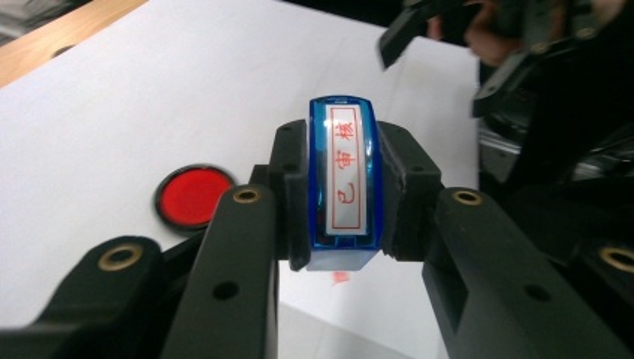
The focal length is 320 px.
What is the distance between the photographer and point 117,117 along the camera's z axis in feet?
1.081

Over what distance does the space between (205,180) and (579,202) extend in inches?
14.69

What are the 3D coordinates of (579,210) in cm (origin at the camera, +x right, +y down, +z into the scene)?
(26.8, 3.2, 32.6)

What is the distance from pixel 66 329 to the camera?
0.042 metres

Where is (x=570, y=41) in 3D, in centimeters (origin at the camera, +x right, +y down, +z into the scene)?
(16.4, -8.8, 20.6)

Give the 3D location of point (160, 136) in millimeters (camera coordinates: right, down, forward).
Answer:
(-153, -41, 319)

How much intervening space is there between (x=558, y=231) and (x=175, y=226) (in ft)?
1.124

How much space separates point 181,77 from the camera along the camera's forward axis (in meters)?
0.382

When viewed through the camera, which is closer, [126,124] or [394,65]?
[126,124]

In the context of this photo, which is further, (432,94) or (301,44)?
(301,44)

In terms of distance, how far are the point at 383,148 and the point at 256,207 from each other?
0.155 feet

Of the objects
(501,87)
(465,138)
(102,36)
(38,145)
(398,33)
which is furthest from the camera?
(102,36)

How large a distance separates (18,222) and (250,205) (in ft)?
0.905

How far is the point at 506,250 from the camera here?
0.061 metres

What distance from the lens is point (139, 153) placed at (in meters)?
0.303

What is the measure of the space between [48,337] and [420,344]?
0.765 feet

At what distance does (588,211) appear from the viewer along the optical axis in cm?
32.3

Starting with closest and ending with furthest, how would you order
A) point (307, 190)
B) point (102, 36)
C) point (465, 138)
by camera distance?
point (307, 190) → point (465, 138) → point (102, 36)

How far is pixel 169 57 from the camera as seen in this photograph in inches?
15.87

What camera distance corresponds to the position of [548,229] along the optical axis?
1.003ft

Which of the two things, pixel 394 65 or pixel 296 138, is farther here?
pixel 394 65

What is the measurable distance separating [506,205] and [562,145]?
0.480 ft

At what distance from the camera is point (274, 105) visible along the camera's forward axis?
36.9 cm
